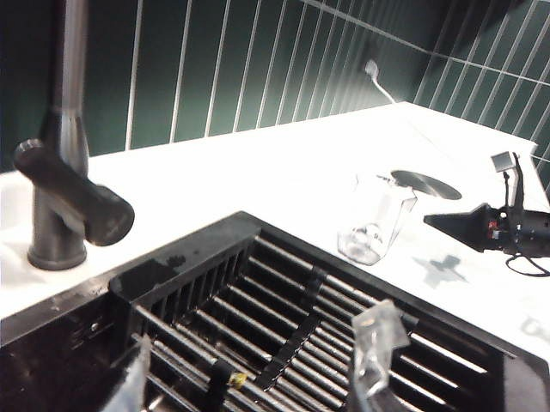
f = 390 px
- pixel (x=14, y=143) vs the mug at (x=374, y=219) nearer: pixel (x=14, y=143)
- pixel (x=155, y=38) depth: 17.9 inches
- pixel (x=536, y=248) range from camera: 18.7 inches
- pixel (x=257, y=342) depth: 17.3 inches
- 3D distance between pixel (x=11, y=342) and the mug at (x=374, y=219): 14.7 inches
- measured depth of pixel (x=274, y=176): 27.9 inches
